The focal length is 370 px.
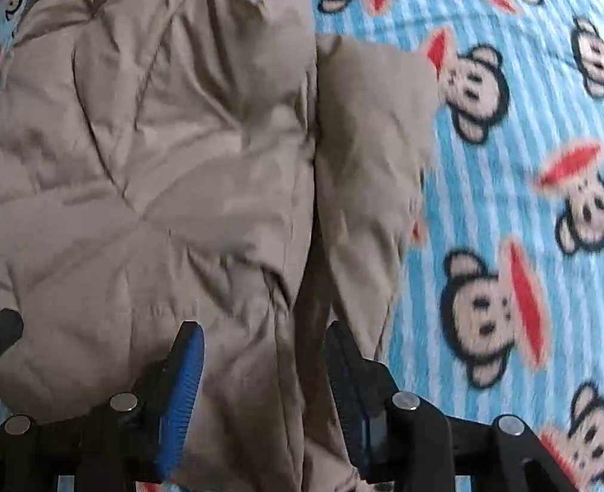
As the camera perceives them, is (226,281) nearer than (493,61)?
Yes

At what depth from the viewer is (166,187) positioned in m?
0.153

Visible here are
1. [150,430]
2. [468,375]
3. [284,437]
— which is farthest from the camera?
[468,375]

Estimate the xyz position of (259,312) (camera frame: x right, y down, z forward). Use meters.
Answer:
(-0.016, 0.026, 0.138)

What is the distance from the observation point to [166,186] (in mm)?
153

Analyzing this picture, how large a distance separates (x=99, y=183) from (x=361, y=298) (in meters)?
0.130

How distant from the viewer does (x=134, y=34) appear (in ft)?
0.470

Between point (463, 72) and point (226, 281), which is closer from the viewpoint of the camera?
point (226, 281)

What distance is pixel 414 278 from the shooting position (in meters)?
0.206

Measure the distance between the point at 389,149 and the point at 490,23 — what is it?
17.3 cm

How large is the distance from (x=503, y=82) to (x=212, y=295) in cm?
22.9

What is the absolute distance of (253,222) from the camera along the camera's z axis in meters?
0.140

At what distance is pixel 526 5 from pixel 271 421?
32.8 centimetres

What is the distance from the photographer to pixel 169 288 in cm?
13.8

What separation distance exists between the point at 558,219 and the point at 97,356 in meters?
0.263

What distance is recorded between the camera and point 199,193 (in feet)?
0.490

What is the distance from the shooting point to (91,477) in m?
0.048

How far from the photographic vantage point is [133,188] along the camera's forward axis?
15.4 centimetres

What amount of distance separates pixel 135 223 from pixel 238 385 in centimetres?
8.1

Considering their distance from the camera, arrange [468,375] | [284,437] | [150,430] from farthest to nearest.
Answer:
[468,375], [284,437], [150,430]

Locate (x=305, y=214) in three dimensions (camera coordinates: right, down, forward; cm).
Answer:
(0.1, -1.3, 15.4)

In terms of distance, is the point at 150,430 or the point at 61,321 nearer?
the point at 150,430

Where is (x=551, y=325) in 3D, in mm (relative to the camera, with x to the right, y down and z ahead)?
(153, 48, 181)
